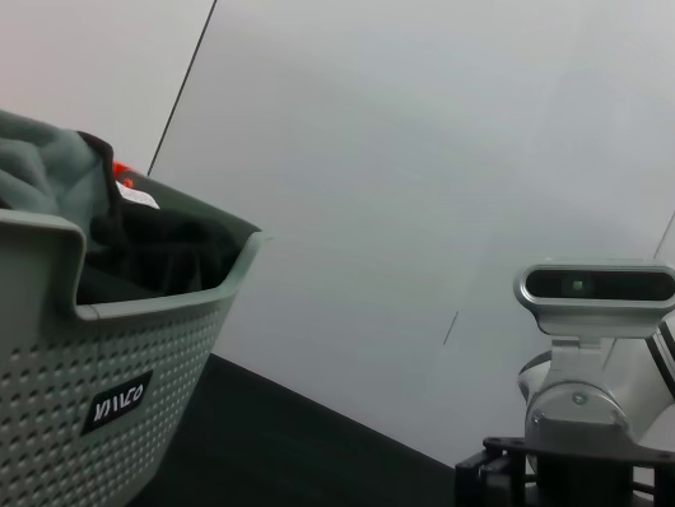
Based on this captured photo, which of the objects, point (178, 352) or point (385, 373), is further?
point (385, 373)

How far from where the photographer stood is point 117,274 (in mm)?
410

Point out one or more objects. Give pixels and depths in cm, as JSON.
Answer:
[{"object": "grey-teal towel", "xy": [27, 166], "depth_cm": 42.7}]

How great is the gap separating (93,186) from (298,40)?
0.438m

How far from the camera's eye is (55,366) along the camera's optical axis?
308 millimetres

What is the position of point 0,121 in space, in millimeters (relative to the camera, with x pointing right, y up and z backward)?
(-204, 80, -477)

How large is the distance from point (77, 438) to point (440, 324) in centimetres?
55.1

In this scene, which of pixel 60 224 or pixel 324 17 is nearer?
pixel 60 224

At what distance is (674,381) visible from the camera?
0.535m

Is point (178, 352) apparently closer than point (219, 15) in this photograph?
Yes

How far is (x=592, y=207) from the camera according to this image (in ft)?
2.751

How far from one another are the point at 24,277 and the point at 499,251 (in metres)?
0.646

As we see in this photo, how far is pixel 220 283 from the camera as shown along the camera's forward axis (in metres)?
0.461

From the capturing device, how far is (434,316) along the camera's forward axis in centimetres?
85.2

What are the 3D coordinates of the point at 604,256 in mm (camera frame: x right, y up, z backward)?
(289, -3, -840)

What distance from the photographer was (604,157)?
835 millimetres

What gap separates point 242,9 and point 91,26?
0.717 feet

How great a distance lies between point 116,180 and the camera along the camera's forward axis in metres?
0.555
